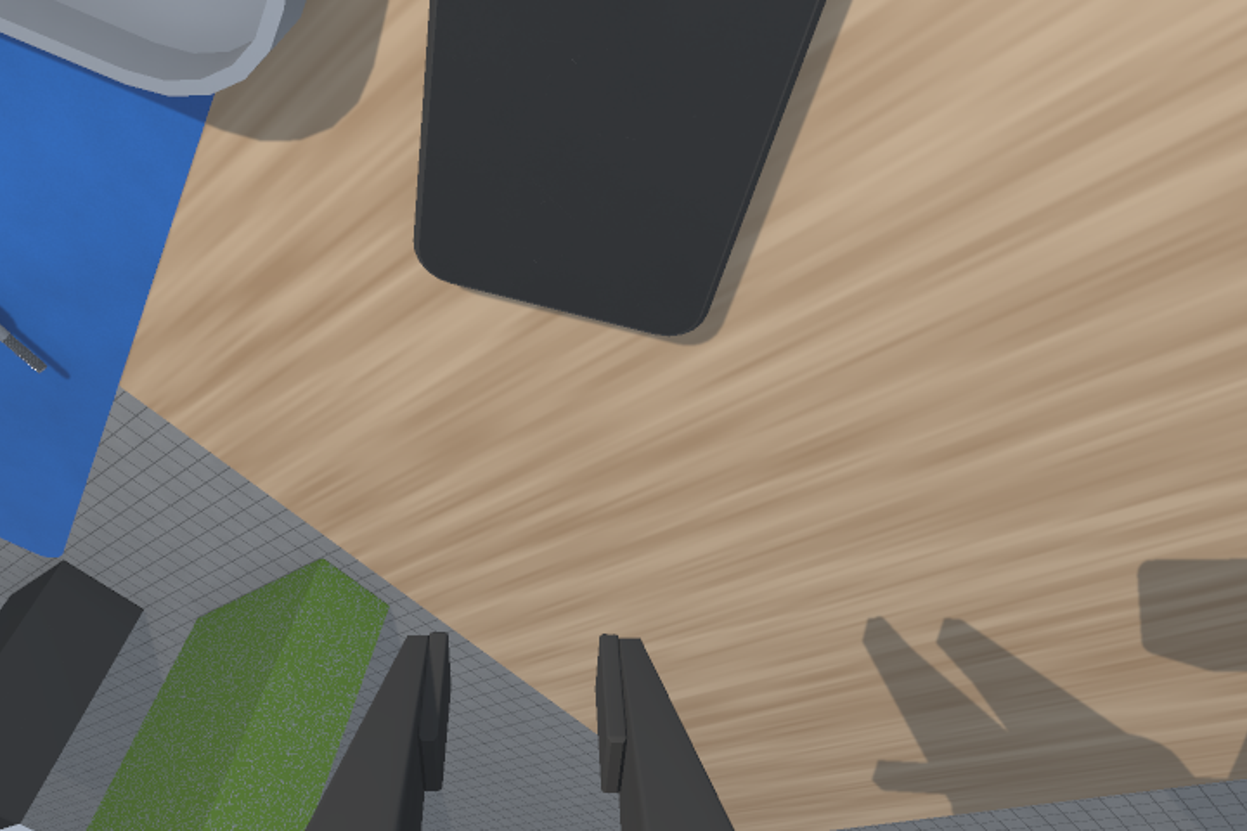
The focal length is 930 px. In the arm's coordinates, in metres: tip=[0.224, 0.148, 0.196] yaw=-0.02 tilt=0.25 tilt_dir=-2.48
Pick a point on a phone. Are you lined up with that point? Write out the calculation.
Phone: pixel (600, 148)
Spot straight below the gripper: (637, 168)
Gap right in the image ≈ -0.009 m
Gap up in the image ≈ 0.004 m
Image right, in the arm's axes = (cos(yaw), sin(yaw)) = (cos(-0.02), sin(-0.02)) = (1.000, -0.020)
Image up, in the arm's axes = (-sin(yaw), cos(yaw)) = (0.020, 1.000)
Move = gap right · image right + gap up · image up = -0.009 · (1.000, -0.020) + 0.004 · (0.020, 1.000) = (-0.009, 0.004) m
Goal = tip + move = (0.224, 0.148) + (-0.009, 0.004) = (0.215, 0.152) m
Distance to move = √((-0.009)² + 0.004²) = 0.010 m
Lined up (within 0.02 m)? 0.010 < 0.02, so yes
